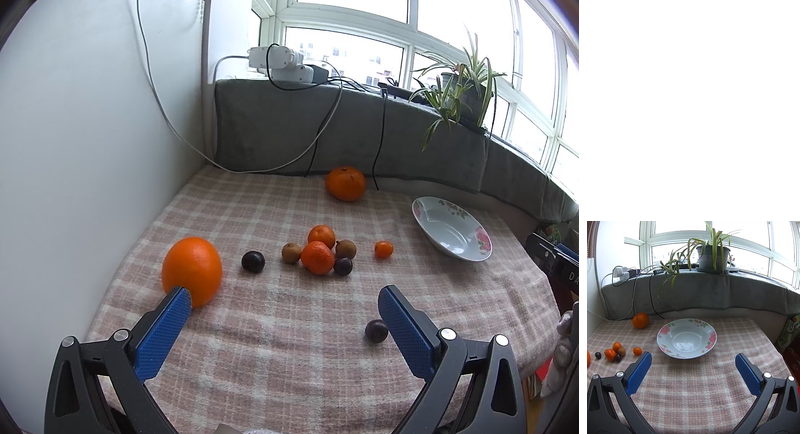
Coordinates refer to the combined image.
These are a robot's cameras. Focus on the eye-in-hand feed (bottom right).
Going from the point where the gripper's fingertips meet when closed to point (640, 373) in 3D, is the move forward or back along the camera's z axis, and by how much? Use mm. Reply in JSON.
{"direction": "back", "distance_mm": 52}

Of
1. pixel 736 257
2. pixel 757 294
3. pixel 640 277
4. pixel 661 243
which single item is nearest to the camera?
pixel 640 277

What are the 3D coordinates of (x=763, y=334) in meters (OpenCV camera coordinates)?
(0.285, 0.032, 0.337)

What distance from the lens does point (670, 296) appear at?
406mm

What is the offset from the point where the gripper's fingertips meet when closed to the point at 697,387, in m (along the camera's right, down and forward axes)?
(0.009, 0.103, 0.068)

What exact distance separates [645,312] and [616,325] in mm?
177

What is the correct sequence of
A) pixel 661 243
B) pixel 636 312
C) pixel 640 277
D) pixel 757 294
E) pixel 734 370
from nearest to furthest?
pixel 734 370, pixel 640 277, pixel 757 294, pixel 636 312, pixel 661 243

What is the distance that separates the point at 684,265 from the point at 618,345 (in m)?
0.454

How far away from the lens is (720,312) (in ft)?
1.469

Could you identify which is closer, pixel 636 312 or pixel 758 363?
pixel 758 363

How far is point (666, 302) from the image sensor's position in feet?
1.375

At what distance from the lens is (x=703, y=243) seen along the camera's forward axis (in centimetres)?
28.1

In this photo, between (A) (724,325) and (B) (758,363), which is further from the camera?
(A) (724,325)

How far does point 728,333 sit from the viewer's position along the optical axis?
1.169ft

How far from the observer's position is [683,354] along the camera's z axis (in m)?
0.258

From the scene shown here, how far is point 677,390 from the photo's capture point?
0.191 metres

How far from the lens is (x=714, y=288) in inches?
14.66

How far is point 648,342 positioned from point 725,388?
0.884 ft

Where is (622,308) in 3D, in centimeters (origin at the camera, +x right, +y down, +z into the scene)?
(-36.7, -9.7, 42.3)

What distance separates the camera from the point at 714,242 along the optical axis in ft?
0.822

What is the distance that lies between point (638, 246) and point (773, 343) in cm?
158.3

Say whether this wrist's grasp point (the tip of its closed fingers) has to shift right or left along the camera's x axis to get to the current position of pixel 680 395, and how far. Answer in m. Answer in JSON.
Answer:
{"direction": "left", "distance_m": 0.027}

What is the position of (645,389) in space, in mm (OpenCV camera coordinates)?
(-112, 145, 185)

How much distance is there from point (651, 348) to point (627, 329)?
177mm

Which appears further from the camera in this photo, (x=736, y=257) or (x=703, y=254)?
(x=736, y=257)

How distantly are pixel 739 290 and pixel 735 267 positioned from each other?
21.1 cm

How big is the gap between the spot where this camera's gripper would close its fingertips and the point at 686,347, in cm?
17.2
